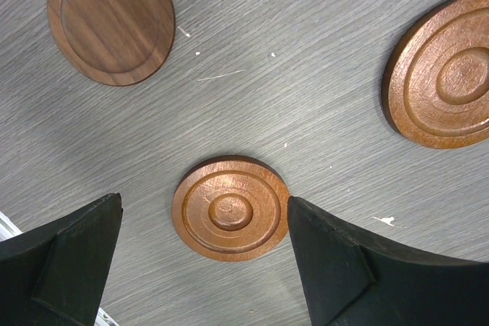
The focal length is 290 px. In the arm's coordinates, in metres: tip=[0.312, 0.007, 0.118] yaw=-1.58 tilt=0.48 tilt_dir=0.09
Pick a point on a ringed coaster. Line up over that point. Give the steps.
Ringed coaster: at (231, 208)
Where the gripper would land: (211, 137)
Gap right in the picture ≈ 0.018 m
Gap up in the picture ≈ -0.065 m
Picture right, in the arm's axes = (cos(yaw), sin(yaw)) = (cos(-1.58), sin(-1.58)) = (-0.009, -1.000)
Picture up, in the arm's axes = (-sin(yaw), cos(yaw)) = (1.000, -0.009)
Move = gap right * picture right + gap up * picture up = 0.018 * (-0.009, -1.000) + (-0.065) * (1.000, -0.009) = (-0.065, -0.017) m
Target = tip + move = (0.312, 0.007) + (-0.065, -0.017) = (0.247, -0.010) m
Distance to move = sqrt((-0.065)^2 + (-0.017)^2) = 0.067 m
Already lined up (within 0.02 m)? 0.067 >= 0.02, so no
